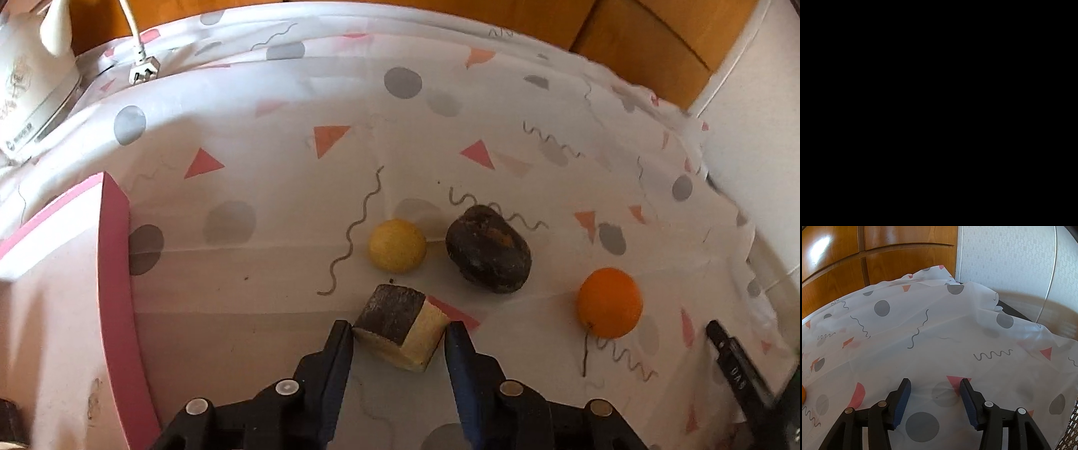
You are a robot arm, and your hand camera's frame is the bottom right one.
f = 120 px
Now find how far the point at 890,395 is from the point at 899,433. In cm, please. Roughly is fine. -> About 4 centimeters, straight-line.
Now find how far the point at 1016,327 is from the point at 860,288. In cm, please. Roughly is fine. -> About 46 centimeters, straight-line.
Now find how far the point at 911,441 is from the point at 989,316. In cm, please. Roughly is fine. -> About 20 centimeters, straight-line.
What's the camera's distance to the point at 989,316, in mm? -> I'd say 186 millimeters.
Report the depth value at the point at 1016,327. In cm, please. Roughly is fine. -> The point at 1016,327 sits about 17 centimeters away.
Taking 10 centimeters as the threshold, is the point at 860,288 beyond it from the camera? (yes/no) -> yes
